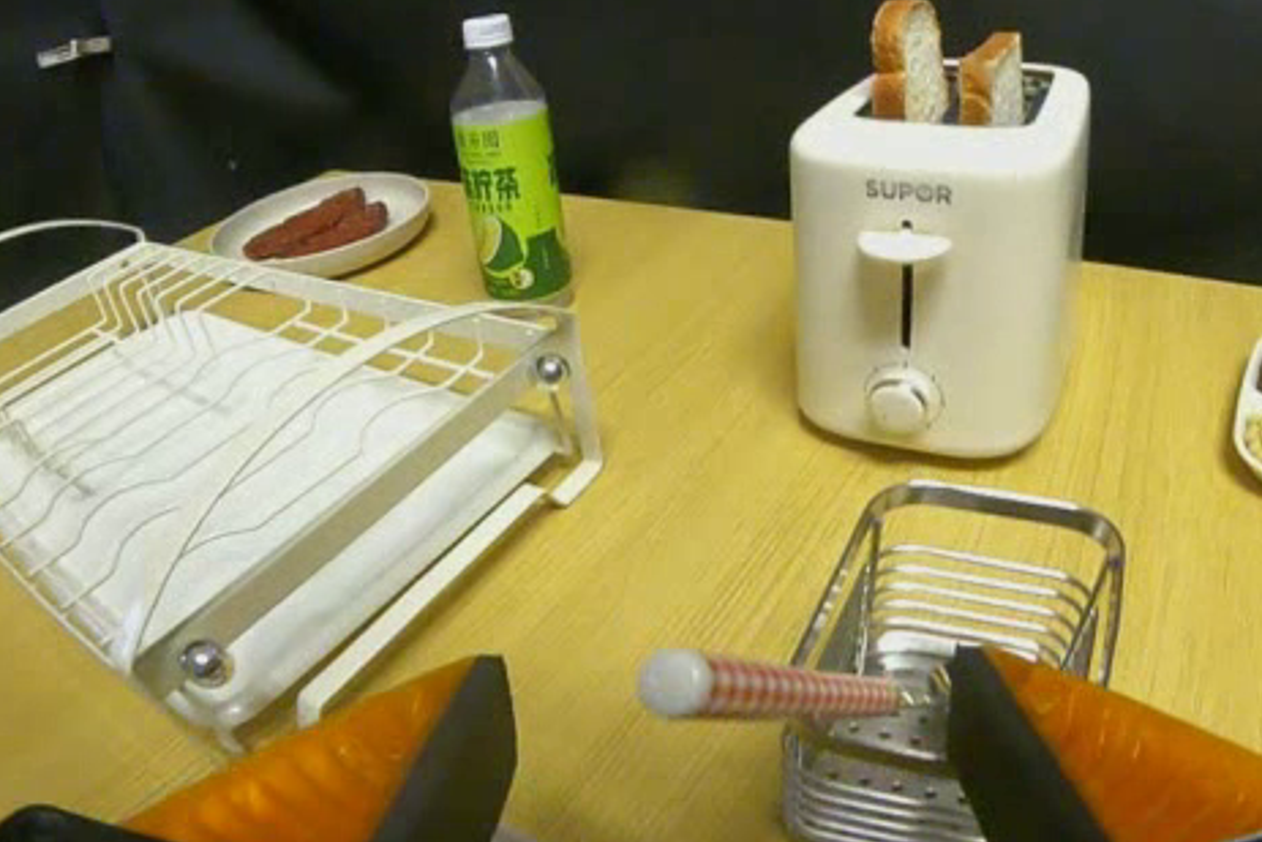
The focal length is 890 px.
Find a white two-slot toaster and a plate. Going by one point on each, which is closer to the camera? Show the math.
White two-slot toaster: at (936, 200), depth: about 34.6 cm
Plate: at (391, 192), depth: about 74.1 cm
Compare the depths: 34.6 < 74.1
Closer: white two-slot toaster
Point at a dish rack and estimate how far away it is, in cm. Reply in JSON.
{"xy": [352, 437], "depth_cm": 43.5}
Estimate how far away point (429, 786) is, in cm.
9.8
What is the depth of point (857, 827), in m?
0.206
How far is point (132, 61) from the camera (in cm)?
84.8
